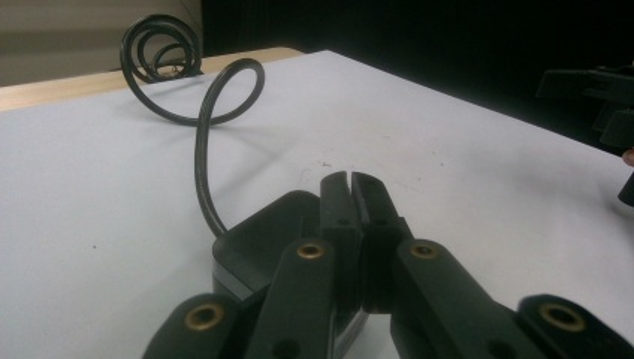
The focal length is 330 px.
What depth would a depth sensor at the camera report for the black cube-shaped power adapter seen at column 254, row 247 (mm)? Digits only.
127

How far apart are the spot at column 574, row 274 and the black cube-shaped power adapter seen at column 254, row 247 in real space, point to point (mm)? Digits only.
242

Calculate the distance from the spot at column 536, row 127 to the spot at column 329, row 231. In mm, please. Digits only.
506

Give me the range from the camera to the spot at column 74, row 249. In mm, please. Digits only.
178

Find the distance between the spot at column 217, row 256 and the camera. In mm, please. Digits only.
122

How far does the spot at column 574, row 274 lie from the point of view of this shot (mm)? Digits only.
235

